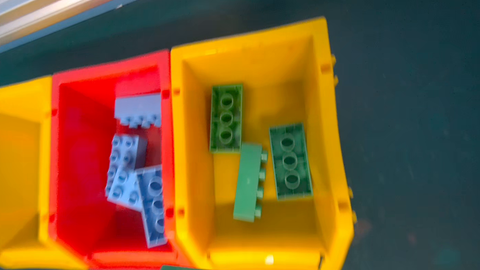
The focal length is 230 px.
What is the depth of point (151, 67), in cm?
19.4
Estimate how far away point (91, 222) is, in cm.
23.7
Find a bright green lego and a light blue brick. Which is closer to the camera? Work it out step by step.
Bright green lego: at (287, 139), depth: about 21.6 cm
Light blue brick: at (136, 109), depth: about 24.2 cm
Comparison: 21.6 < 24.2
Answer: bright green lego
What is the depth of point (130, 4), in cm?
29.7
